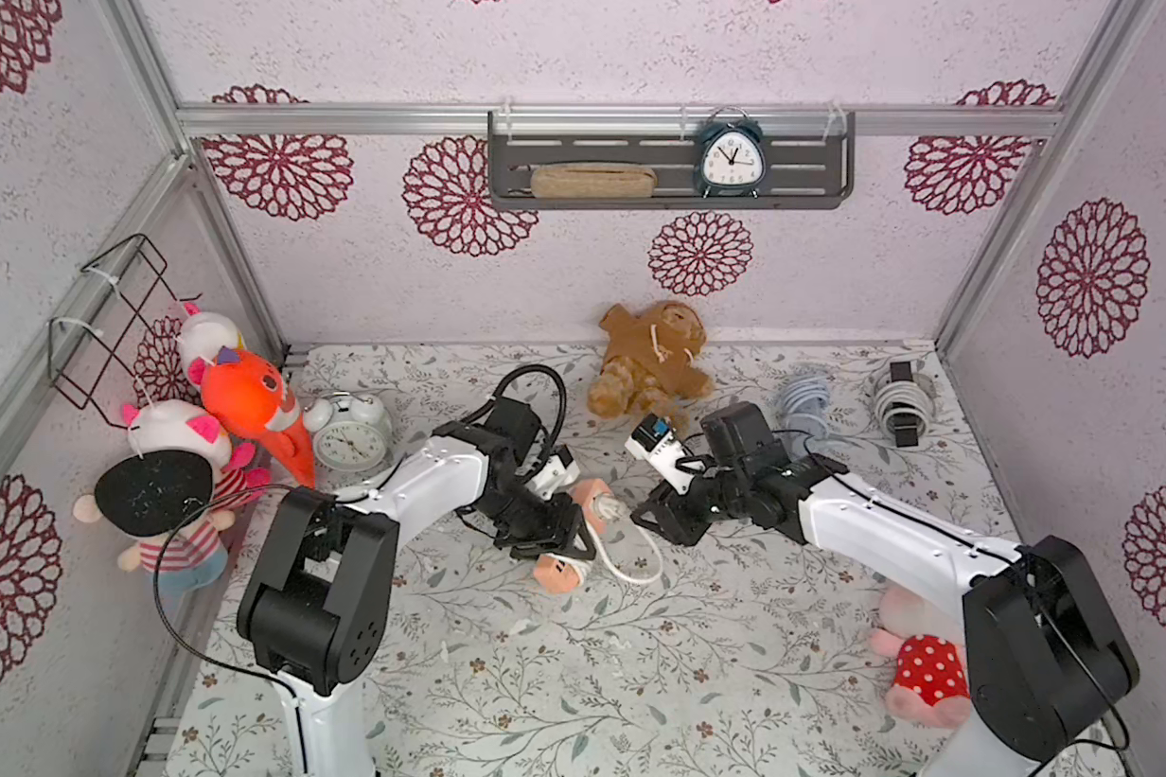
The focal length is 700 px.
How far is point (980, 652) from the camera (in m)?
0.49
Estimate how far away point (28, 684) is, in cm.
72.4
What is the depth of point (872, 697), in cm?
86.2
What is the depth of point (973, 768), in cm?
58.4
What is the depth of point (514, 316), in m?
1.24
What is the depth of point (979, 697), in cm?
50.7
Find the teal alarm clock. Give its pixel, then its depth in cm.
(730, 159), 91.5 cm
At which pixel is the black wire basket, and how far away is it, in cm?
(98, 352), 76.9 cm
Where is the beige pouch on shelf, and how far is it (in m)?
(548, 181), 0.902 m
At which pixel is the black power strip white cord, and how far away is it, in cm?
(904, 405), 106.3 cm
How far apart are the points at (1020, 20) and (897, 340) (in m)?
0.54
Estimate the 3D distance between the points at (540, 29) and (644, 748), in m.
0.88
